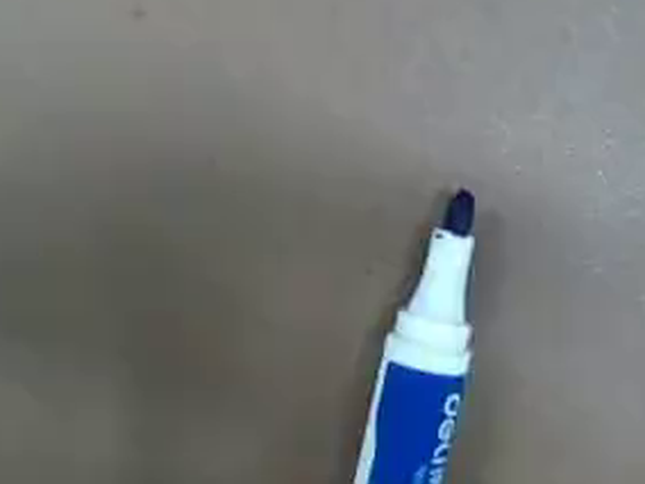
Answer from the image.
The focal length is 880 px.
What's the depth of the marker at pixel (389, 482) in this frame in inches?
5.7 inches.
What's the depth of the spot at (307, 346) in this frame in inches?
6.2 inches.
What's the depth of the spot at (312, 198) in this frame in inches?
6.2 inches.
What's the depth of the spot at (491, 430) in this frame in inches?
6.1 inches.
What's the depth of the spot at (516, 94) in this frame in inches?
6.0 inches.
